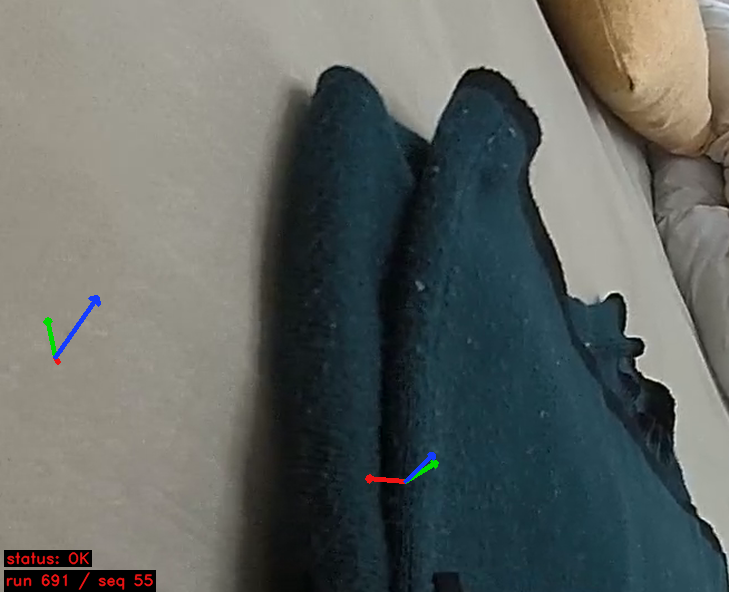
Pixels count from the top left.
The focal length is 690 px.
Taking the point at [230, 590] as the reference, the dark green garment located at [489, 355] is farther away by 7 cm.
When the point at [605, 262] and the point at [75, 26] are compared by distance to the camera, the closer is the point at [75, 26].
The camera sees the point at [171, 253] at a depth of 12 cm.
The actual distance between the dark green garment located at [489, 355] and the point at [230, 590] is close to 10 cm.
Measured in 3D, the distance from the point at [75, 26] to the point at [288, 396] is 8 cm.
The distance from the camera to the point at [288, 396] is 13 cm.
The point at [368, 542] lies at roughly 11 cm from the camera.
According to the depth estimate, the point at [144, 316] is 11 cm from the camera.
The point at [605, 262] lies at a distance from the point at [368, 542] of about 31 cm.
